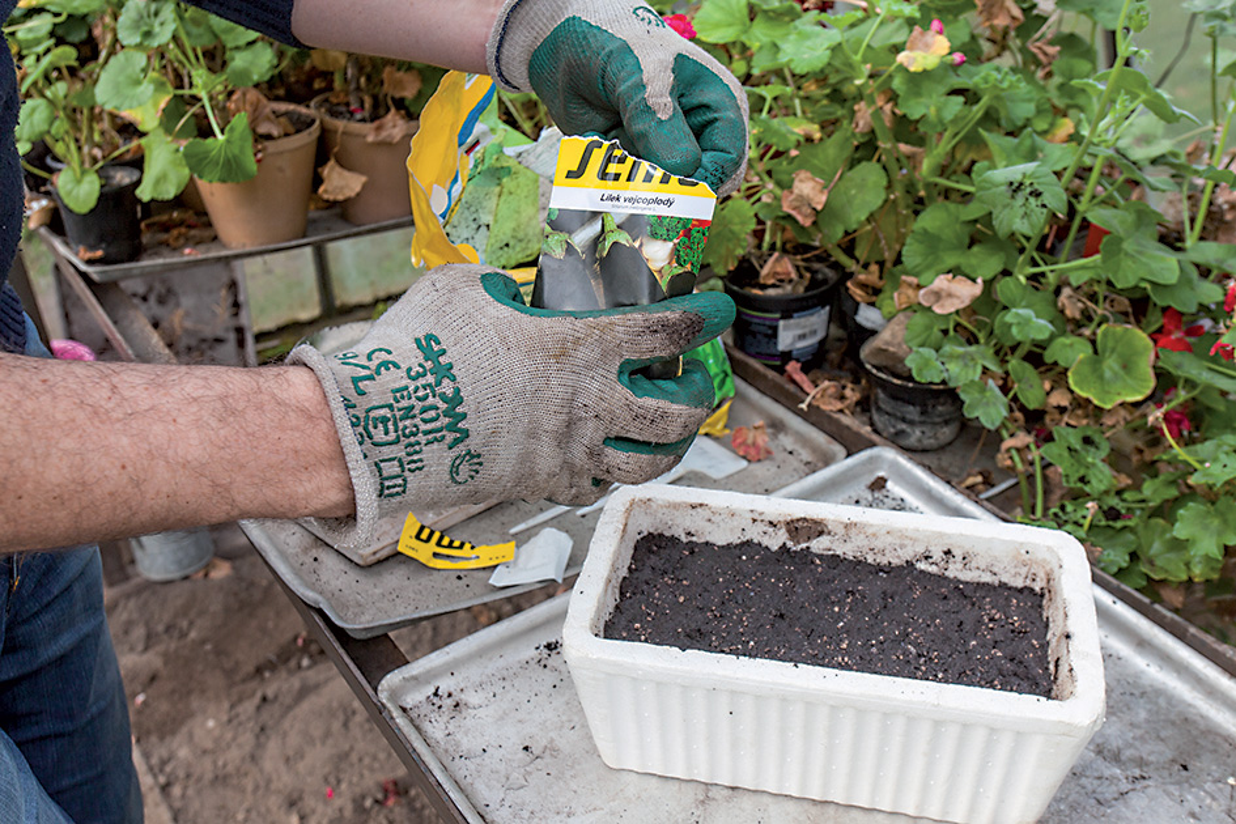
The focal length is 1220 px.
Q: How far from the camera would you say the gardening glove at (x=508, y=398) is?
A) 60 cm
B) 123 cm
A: A) 60 cm
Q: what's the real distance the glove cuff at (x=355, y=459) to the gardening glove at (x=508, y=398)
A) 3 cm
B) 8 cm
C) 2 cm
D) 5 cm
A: B) 8 cm
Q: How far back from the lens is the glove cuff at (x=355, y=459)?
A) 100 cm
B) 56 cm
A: B) 56 cm
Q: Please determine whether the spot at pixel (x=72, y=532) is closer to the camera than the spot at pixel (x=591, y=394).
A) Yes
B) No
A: A) Yes
